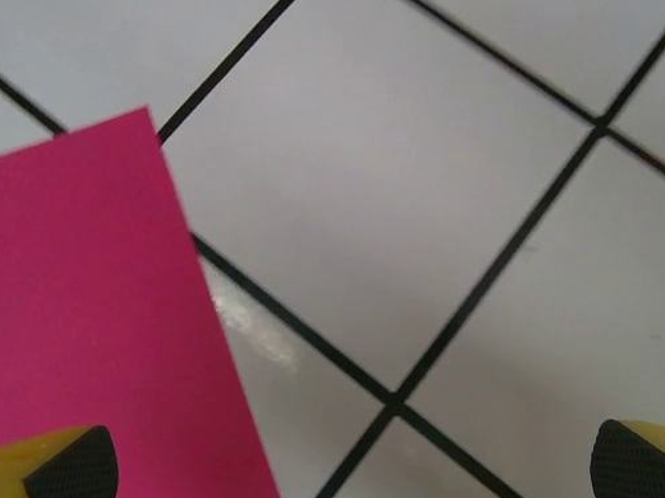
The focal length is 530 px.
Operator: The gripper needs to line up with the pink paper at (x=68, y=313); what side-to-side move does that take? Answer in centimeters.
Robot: The arm's lateral step to align the jaws with the pink paper at (x=68, y=313) is 7.8 centimeters to the left.
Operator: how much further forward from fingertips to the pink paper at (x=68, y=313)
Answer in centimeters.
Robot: Measured along the approach axis, the fingertips are short of the pink paper at (x=68, y=313) by 5.4 centimeters.
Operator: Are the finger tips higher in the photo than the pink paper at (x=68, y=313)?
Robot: No.
